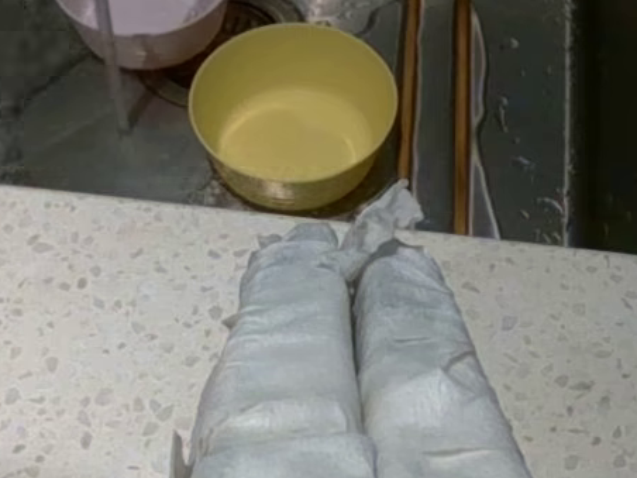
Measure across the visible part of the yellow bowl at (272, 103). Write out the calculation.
Physical size ≈ 12.0 cm
Endpoints: (202, 67), (373, 156)
Apparent size = √((373 − 202)² + (156 − 67)²) = 193 px
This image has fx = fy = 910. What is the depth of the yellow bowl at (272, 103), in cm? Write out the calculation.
Distance from the camera = focal length × physical size ÷ apparent size = 910 × 12.0 ÷ 193 = 56.6 cm
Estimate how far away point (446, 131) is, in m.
0.564
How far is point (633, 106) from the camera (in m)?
0.467
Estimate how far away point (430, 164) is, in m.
0.554
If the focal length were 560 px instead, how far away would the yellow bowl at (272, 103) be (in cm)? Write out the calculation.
Distance from the camera = focal length × physical size ÷ apparent size = 560 × 12.0 ÷ 193 = 34.8 cm
